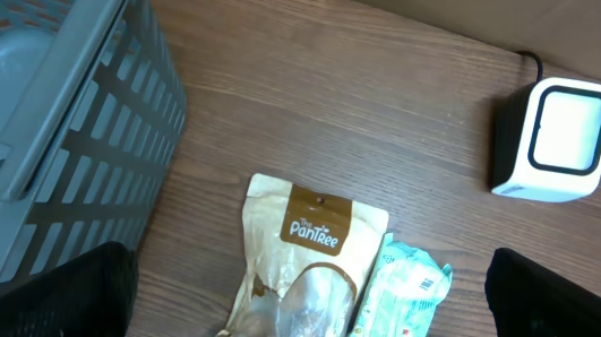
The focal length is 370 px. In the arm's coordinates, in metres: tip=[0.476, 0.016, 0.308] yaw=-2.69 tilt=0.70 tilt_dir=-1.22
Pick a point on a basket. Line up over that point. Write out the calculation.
Basket: pixel (67, 103)
Spot straight below the gripper: (283, 235)
Error right in the picture ≈ -0.086 m
Error up in the picture ≈ 0.053 m
Picture right, in the arm's axes = (cos(yaw), sin(yaw)) = (cos(-2.69), sin(-2.69)) = (-0.900, -0.436)
Picture up, in the arm's axes = (-sin(yaw), cos(yaw)) = (0.436, -0.900)
Move = error right * picture right + error up * picture up = -0.086 * (-0.900, -0.436) + 0.053 * (0.436, -0.900) = (0.101, -0.010) m
Goal = tip + move = (0.476, 0.016) + (0.101, -0.010) = (0.577, 0.006) m
Length of the move = sqrt(0.101^2 + (-0.010)^2) = 0.101 m
Lined up before moving (within 0.02 m)? 0.101 >= 0.02, so no
